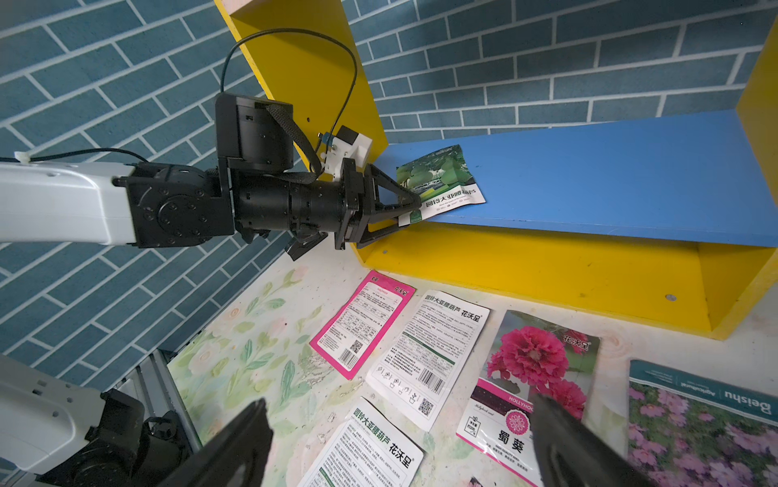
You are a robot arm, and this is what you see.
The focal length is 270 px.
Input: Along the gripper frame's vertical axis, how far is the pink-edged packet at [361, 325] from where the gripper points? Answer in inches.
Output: 8.9 in down
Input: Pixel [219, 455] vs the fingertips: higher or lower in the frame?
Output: Lower
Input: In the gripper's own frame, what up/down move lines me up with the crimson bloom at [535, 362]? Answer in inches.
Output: 7.1 in down
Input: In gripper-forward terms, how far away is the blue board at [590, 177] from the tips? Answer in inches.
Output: Roughly 10.4 in
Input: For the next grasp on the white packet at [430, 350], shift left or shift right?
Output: Right
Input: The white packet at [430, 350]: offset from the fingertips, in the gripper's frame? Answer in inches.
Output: 2.1 in right, 8.2 in down, 9.3 in forward
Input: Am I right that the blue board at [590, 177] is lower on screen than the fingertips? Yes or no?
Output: No
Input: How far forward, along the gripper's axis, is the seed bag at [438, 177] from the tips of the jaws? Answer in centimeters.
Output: Roughly 36.6 cm
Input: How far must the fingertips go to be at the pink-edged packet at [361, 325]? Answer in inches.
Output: Roughly 15.1 in
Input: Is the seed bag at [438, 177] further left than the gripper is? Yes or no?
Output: No
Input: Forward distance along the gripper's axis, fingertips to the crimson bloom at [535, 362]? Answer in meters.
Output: Roughly 0.188 m
